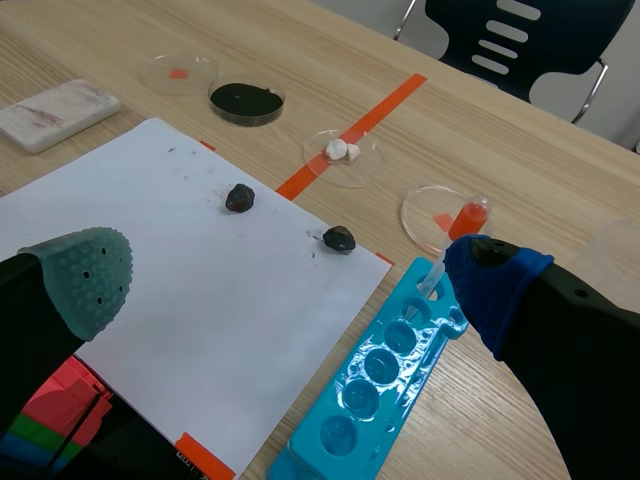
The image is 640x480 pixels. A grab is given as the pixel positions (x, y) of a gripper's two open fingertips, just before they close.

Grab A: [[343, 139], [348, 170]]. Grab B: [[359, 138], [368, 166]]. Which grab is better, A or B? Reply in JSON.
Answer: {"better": "A", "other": "slips"}

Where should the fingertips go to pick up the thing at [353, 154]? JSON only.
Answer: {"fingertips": [[317, 155], [364, 152]]}

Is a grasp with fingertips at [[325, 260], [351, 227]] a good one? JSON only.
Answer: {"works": true}

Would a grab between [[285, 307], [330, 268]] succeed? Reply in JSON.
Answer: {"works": false, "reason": "misses"}

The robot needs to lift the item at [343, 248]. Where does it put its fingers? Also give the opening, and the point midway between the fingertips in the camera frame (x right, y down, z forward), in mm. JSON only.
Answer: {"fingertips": [[314, 257], [358, 227]], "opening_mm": 55, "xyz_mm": [9, 4, 348]}

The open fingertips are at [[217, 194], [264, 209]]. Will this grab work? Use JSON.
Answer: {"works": true}

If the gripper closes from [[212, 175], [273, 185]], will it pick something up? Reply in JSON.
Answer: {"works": false, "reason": "misses"}

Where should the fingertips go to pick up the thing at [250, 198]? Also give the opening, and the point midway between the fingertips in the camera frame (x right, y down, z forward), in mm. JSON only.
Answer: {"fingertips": [[215, 201], [266, 201]], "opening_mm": 46, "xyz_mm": [-78, -34, 360]}

